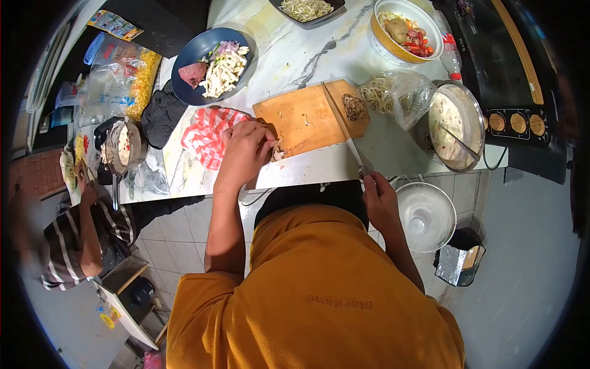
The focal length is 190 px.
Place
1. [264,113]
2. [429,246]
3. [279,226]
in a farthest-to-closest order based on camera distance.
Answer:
[429,246] > [279,226] > [264,113]

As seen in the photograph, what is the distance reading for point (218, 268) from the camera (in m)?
0.332

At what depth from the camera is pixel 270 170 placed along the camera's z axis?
41.4 centimetres

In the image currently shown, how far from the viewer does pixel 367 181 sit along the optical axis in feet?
1.124

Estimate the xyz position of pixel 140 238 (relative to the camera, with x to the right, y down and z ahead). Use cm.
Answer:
(-184.4, 57.0, 158.2)

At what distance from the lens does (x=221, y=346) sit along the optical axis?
0.138 metres

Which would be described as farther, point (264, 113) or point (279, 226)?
point (279, 226)

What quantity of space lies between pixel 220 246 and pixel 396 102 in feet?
1.319

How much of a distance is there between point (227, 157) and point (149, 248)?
2192 millimetres

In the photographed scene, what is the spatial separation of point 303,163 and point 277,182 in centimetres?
7.2

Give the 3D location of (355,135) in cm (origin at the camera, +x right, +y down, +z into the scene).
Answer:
(12.3, -11.7, 38.0)

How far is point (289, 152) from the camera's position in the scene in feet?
1.283

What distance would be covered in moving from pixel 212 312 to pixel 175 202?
111.3 centimetres

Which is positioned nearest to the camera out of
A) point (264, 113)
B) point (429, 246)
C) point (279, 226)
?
point (264, 113)

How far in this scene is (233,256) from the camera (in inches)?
13.53

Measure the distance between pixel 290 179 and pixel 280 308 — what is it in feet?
0.931

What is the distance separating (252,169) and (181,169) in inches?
9.42

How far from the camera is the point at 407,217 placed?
3.419 feet

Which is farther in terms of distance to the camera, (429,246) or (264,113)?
(429,246)

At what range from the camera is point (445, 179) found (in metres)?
2.019

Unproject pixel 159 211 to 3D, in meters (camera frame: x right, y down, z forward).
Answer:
(-0.830, 0.130, 0.912)

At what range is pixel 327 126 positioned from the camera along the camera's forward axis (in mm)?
374
